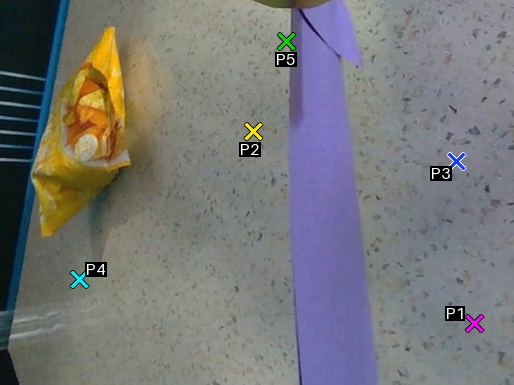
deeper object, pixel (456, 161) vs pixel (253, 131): pixel (253, 131)
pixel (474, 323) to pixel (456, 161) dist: 5.8 centimeters
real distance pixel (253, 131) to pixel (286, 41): 5.3 centimeters
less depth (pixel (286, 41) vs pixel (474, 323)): pixel (474, 323)
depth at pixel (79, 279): 45.7 centimeters
